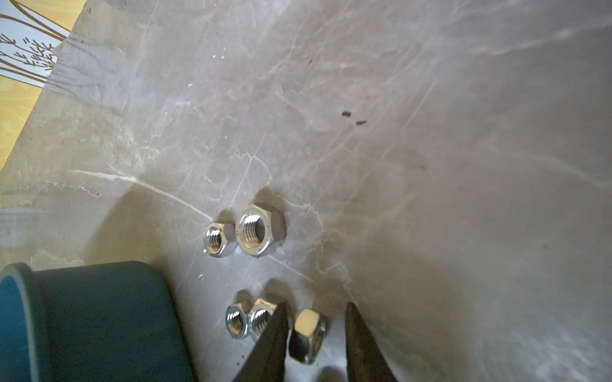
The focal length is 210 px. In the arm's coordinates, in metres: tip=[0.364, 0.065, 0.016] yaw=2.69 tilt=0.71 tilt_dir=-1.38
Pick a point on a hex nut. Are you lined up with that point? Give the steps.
Hex nut: pixel (309, 333)
Where the gripper would land if lowered vertically: (313, 314)
Gap right in the picture ≈ 0.001 m
Gap up in the picture ≈ -0.005 m
Picture right, in the arm's axes = (cos(yaw), sin(yaw)) = (cos(2.69), sin(2.69)) = (-0.900, 0.436)
Picture up, in the arm's axes = (-sin(yaw), cos(yaw)) = (-0.436, -0.900)
Move = gap right × picture right + gap up × picture up = 0.001 × (-0.900, 0.436) + (-0.005) × (-0.436, -0.900) = (0.001, 0.005) m
New position = tip + move = (0.364, 0.065) + (0.001, 0.005) = (0.365, 0.070) m
Distance to move = √(0.001² + 0.005²) = 0.005 m
Lined up (within 0.02 m)? 0.005 < 0.02, so yes
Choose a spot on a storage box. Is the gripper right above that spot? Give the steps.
Storage box: pixel (99, 314)
Where the gripper would land if lowered vertically: (313, 314)
Gap right in the picture ≈ -0.113 m
Gap up in the picture ≈ -0.010 m
Picture right, in the arm's axes = (cos(yaw), sin(yaw)) = (cos(2.69), sin(2.69)) = (-0.900, 0.436)
Picture up, in the arm's axes = (-sin(yaw), cos(yaw)) = (-0.436, -0.900)
Move = gap right × picture right + gap up × picture up = -0.113 × (-0.900, 0.436) + (-0.010) × (-0.436, -0.900) = (0.106, -0.040) m
New position = tip + move = (0.364, 0.065) + (0.106, -0.040) = (0.470, 0.025) m
Distance to move = √(0.106² + (-0.040)²) = 0.113 m
Lined up (within 0.02 m)? 0.113 ≥ 0.02, so no
